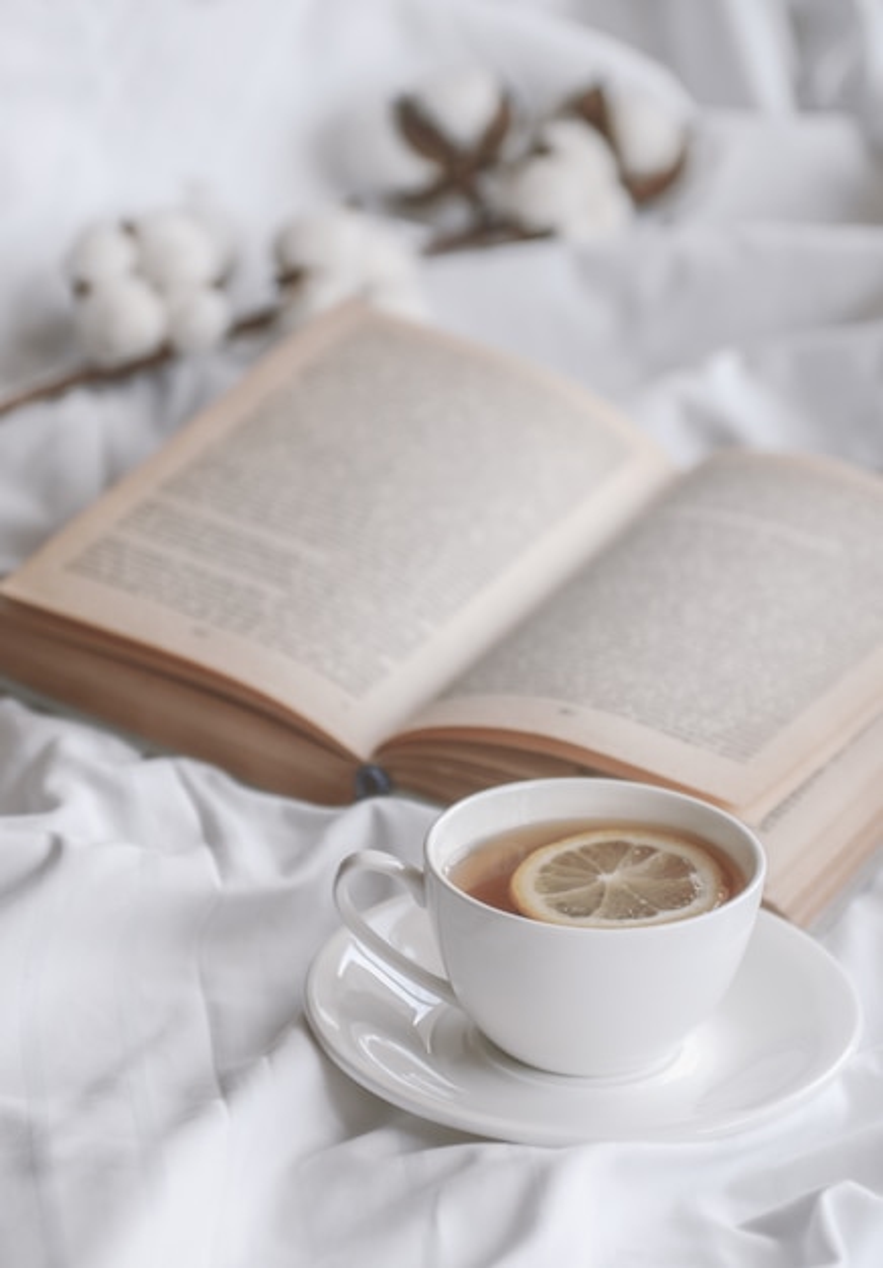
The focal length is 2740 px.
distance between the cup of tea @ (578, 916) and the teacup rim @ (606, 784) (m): 0.061
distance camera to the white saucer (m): 0.737
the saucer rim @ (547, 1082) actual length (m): 0.140
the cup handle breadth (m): 0.023
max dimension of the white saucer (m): 0.146
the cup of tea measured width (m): 0.112
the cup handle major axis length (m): 0.050
